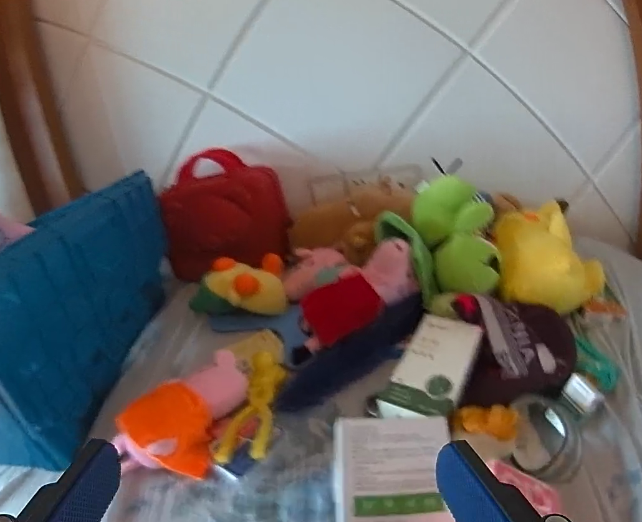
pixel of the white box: [387, 516]
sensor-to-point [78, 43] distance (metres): 0.783
